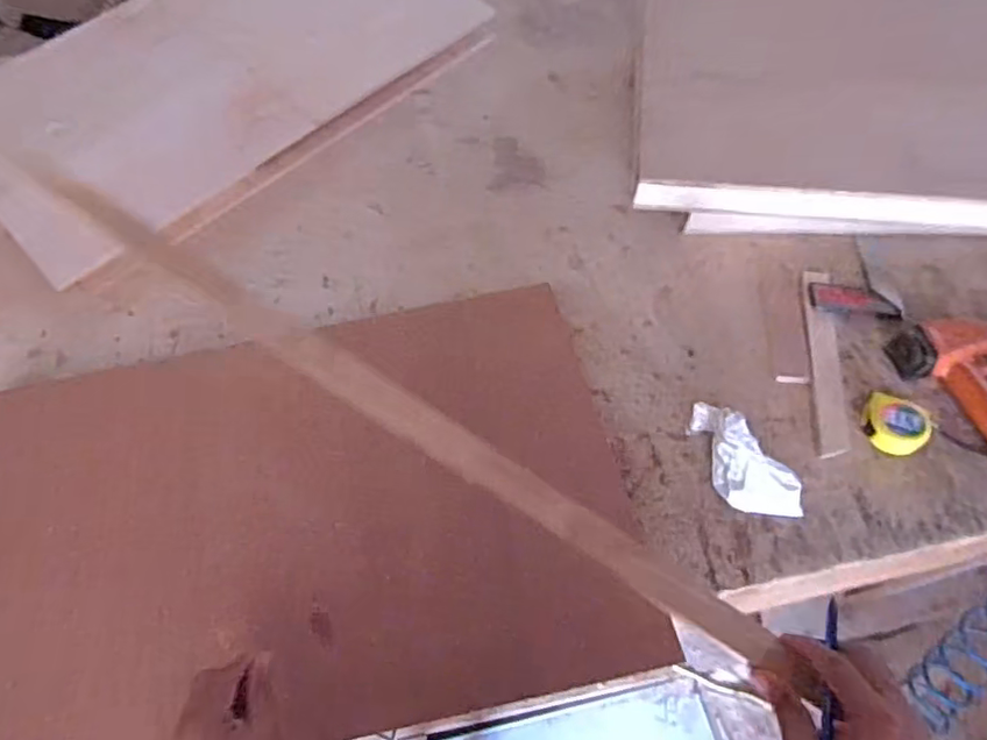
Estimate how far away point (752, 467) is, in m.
0.739
